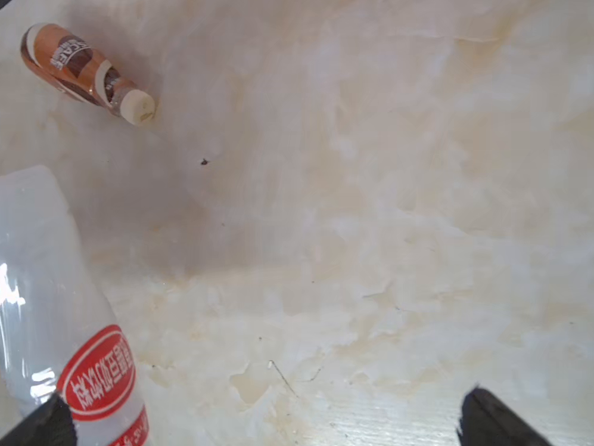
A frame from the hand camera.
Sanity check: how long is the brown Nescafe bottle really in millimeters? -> about 163mm
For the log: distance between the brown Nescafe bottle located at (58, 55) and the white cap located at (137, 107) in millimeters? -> about 101mm
